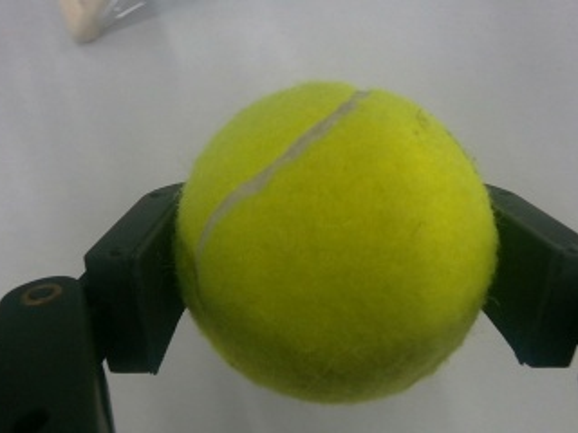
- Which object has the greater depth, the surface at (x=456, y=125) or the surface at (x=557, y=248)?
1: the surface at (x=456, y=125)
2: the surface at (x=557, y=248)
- 1
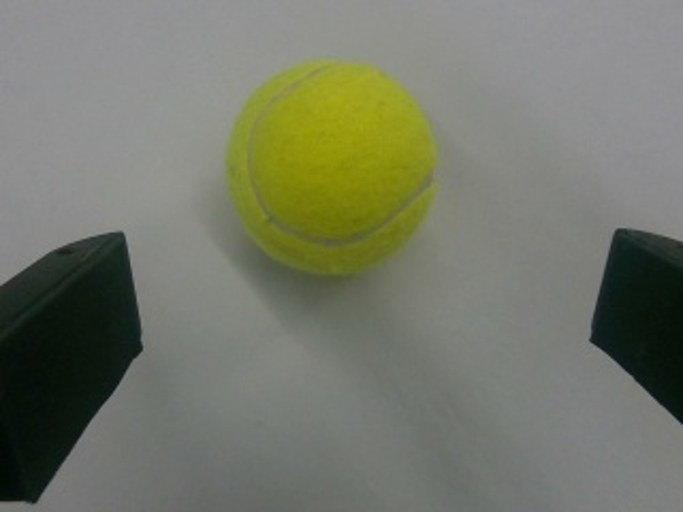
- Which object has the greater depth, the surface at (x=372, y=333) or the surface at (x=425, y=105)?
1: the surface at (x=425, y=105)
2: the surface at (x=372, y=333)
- 1
